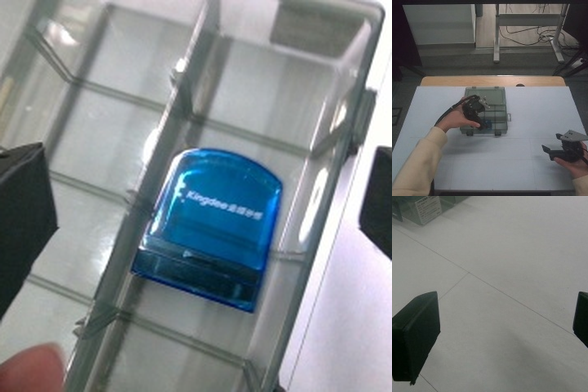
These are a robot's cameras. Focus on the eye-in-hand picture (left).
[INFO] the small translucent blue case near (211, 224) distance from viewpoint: 14.2 cm
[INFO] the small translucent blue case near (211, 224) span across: 4.8 cm
